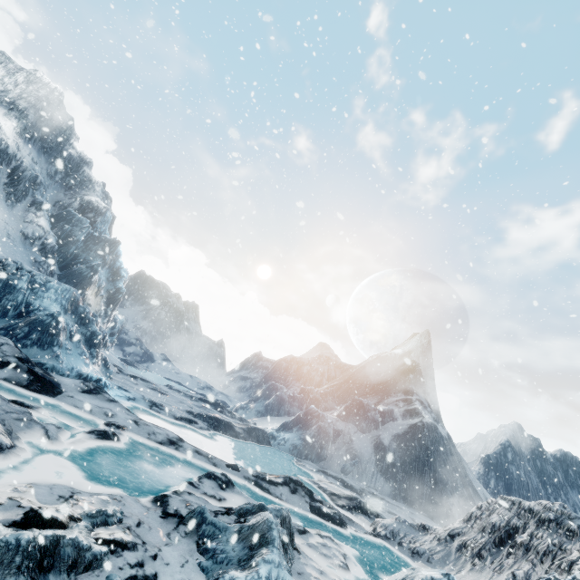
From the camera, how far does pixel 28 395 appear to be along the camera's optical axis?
12.4 m

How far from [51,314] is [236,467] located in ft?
50.4

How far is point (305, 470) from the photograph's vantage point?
26.8 m

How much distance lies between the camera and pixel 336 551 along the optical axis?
415 inches

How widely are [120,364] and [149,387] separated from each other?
8585mm

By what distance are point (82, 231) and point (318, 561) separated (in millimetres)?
40786

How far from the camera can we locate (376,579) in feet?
34.9

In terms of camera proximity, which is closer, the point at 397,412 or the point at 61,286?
the point at 61,286

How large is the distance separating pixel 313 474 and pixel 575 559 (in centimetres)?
1842

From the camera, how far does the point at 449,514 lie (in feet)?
102

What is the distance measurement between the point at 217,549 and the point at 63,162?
50.4 metres

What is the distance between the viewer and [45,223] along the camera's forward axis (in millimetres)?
32875

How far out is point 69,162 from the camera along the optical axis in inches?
1603

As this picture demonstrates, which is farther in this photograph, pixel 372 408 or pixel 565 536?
pixel 372 408

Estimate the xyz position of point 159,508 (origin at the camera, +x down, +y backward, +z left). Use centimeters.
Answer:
(582, -771, 346)

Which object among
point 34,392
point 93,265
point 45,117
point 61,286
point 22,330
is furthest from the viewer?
point 45,117

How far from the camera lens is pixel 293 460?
29188 mm

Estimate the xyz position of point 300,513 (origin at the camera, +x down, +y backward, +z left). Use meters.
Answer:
(10.62, -13.79, -0.50)

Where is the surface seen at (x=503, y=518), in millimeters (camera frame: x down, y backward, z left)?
(11780, -14930, -10987)

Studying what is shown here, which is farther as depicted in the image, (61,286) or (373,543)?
(61,286)

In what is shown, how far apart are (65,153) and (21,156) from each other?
7.84 metres

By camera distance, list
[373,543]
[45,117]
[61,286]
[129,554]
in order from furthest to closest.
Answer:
[45,117]
[61,286]
[373,543]
[129,554]

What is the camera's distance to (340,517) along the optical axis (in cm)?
1477
